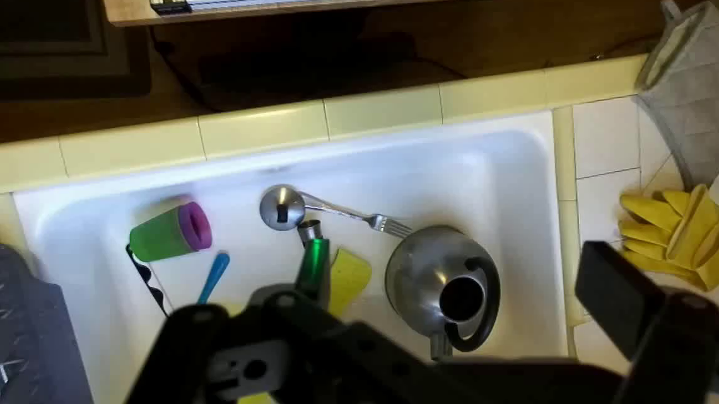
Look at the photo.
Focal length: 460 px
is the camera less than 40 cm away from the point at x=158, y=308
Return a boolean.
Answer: False
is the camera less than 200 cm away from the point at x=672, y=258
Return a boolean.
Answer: True
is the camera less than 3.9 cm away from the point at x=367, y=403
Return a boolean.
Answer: False
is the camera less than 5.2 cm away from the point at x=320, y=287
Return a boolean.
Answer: False
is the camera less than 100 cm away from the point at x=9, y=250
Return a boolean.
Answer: True
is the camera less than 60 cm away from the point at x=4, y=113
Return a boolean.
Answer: False
